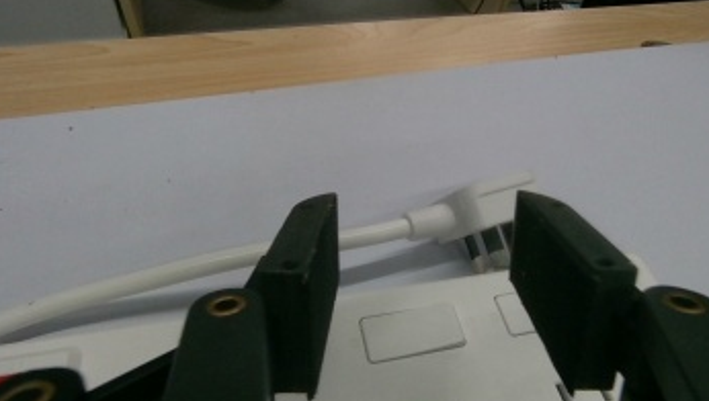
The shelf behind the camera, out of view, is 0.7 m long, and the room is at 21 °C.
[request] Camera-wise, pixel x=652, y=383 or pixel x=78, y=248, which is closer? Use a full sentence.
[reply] Looking at pixel x=652, y=383 and pixel x=78, y=248, what sits nearer the lens is pixel x=652, y=383.
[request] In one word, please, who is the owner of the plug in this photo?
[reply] Unknown
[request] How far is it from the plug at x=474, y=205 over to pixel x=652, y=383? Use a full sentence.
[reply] Going straight from the plug at x=474, y=205 to pixel x=652, y=383 covers 96 mm.
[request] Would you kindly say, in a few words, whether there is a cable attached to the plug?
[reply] Yes, there is.
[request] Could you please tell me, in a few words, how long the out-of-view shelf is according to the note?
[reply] 0.7 m
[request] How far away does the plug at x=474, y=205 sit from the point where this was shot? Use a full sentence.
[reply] Looking through the camera, the plug at x=474, y=205 is about 153 mm away.
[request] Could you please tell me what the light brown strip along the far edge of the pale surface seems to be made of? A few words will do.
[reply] Wood or wood-look laminate
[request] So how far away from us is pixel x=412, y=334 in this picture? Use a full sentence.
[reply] The depth of pixel x=412, y=334 is 128 mm.
